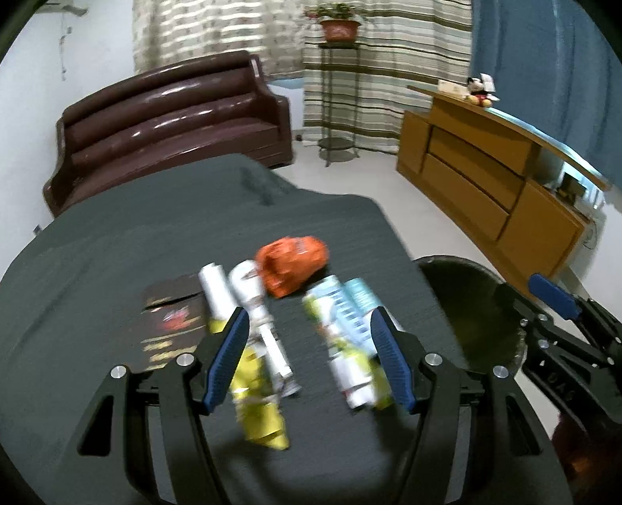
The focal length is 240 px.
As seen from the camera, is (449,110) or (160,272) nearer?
(160,272)

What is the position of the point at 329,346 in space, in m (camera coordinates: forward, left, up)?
(0.164, -0.013, -0.067)

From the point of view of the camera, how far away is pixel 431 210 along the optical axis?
133.0cm

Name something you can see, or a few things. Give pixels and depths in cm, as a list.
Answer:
- yellow wrapper [258,394]: 12.7 cm
- flat dark card [172,312]: 16.2 cm
- white rolled packet [216,292]: 18.9 cm
- crumpled orange wrapper [293,265]: 18.6 cm
- desk [113,233]: 26.4 cm

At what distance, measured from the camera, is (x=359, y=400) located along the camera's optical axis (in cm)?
12.2

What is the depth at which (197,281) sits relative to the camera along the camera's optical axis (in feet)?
0.600

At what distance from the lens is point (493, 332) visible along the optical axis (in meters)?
0.296

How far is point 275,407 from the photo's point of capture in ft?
0.420

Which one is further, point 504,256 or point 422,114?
point 422,114

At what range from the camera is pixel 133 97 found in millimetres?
1262

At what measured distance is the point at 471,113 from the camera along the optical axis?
81.9 cm

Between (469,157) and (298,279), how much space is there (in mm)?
1228

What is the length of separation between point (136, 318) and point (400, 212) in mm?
1358

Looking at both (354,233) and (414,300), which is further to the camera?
(354,233)

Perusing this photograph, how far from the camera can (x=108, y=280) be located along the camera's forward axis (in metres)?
0.206

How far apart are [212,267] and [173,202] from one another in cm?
21.9

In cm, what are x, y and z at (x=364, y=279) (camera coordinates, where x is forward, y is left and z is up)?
(20.9, -4.7, -2.3)

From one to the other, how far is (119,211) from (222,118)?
1.688 metres
